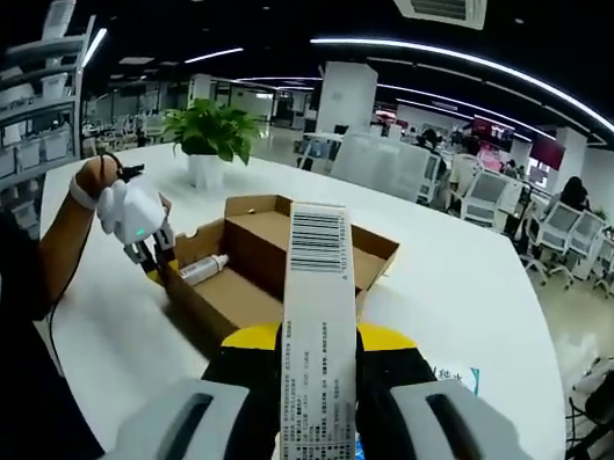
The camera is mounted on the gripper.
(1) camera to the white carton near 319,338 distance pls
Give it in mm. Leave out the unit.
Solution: 84
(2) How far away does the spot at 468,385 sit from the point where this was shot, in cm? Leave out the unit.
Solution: 19.7
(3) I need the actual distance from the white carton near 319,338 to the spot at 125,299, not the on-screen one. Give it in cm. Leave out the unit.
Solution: 40.6
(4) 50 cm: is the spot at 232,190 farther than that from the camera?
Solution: yes
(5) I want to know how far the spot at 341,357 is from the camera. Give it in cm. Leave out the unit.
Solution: 8.2
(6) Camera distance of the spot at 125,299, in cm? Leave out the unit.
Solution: 32.4
